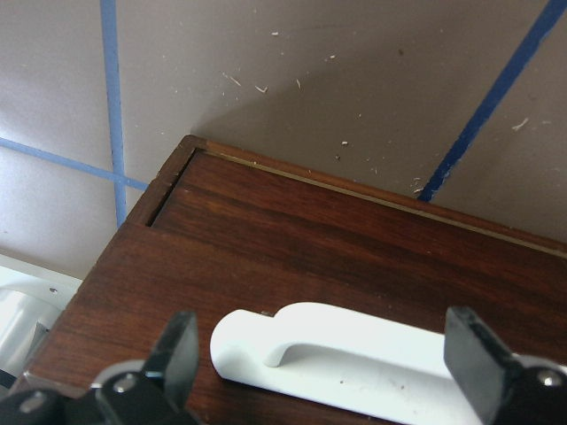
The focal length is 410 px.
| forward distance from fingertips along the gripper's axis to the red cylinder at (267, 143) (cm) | Not in frame |
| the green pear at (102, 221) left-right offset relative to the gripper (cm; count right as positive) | Not in this picture |
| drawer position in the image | (309, 239) |
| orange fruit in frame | No |
